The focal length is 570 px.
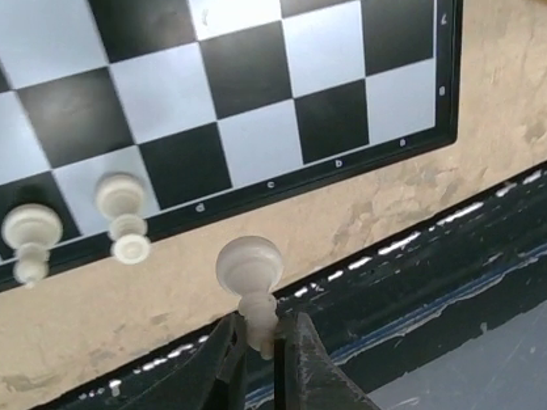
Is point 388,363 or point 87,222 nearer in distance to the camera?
point 87,222

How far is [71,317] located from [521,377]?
33.4cm

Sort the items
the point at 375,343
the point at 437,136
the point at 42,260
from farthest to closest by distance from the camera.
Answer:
the point at 375,343
the point at 437,136
the point at 42,260

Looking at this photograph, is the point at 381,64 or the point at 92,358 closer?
the point at 381,64

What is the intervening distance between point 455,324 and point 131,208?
232 millimetres

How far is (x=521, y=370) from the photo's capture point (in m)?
0.413

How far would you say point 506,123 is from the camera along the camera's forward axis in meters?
0.290

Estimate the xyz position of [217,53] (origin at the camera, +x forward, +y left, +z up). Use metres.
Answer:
(0.206, 0.020, 0.054)

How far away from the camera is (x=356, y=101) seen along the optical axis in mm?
235

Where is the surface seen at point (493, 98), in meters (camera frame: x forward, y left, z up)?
(0.279, -0.110, 0.053)

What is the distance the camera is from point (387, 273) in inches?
12.48

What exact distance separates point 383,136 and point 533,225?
147mm

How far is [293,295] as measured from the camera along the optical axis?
0.303 m

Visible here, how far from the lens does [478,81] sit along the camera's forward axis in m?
0.270

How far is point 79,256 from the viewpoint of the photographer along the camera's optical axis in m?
0.232

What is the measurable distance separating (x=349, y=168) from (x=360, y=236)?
2.34 inches

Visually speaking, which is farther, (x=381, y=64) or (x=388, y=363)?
(x=388, y=363)

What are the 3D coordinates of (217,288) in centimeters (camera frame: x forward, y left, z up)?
(28.7, 2.8, -4.3)

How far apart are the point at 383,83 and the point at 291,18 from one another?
0.050 m

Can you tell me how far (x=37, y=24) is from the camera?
7.19 inches

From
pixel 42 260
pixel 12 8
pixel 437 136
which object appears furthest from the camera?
pixel 437 136

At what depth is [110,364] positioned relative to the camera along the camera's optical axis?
0.954 ft

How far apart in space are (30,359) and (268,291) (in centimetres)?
17.5
